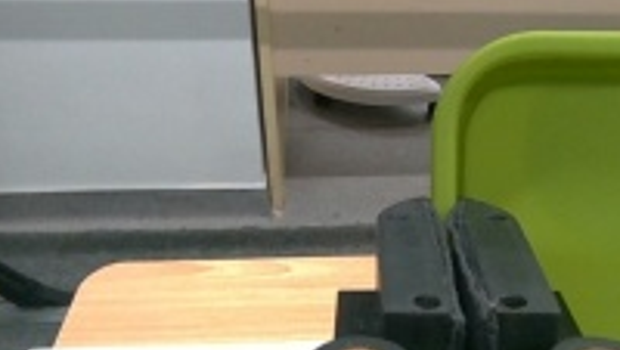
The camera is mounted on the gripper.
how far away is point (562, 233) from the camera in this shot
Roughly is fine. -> ~13 cm
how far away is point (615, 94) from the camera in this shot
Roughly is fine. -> ~12 cm
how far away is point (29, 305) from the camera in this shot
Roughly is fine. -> ~132 cm
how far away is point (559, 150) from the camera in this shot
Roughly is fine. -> ~12 cm
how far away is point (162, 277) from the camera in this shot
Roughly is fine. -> ~43 cm
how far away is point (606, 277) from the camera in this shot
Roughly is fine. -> ~13 cm
